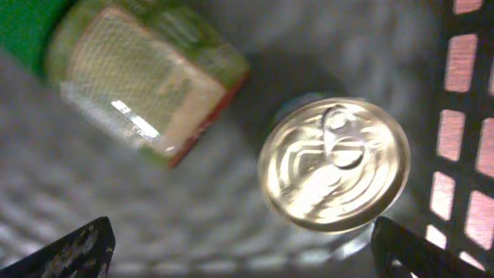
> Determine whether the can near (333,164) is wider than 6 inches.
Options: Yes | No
No
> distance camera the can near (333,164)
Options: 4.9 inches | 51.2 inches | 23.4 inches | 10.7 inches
4.9 inches
